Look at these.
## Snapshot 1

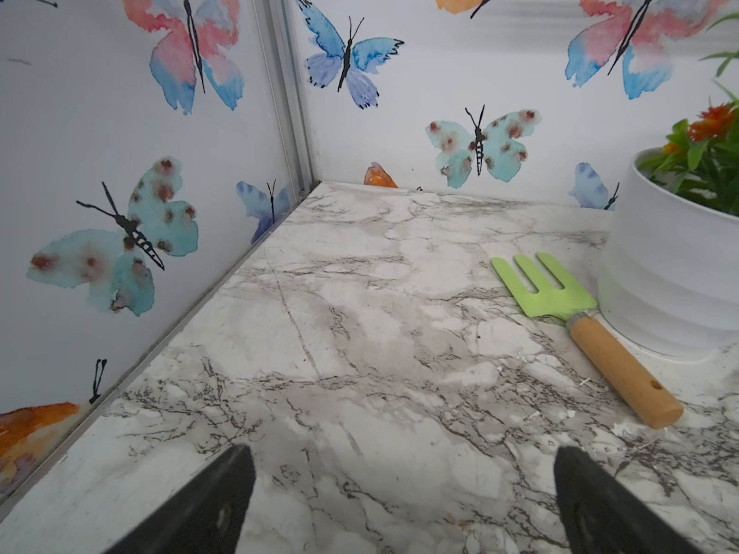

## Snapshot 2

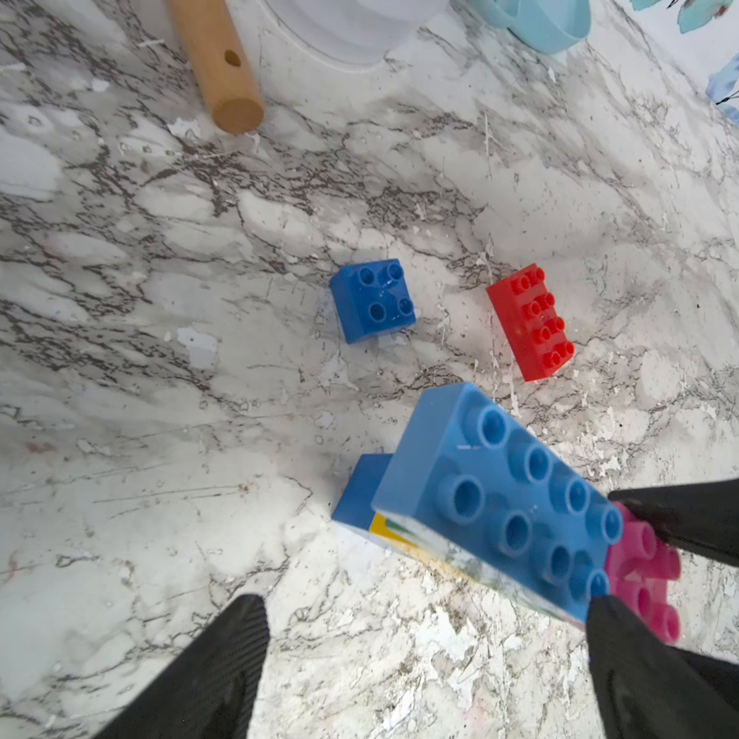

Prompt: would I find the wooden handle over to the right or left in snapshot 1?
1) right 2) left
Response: 1

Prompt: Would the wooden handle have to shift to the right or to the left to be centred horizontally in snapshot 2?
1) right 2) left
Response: 1

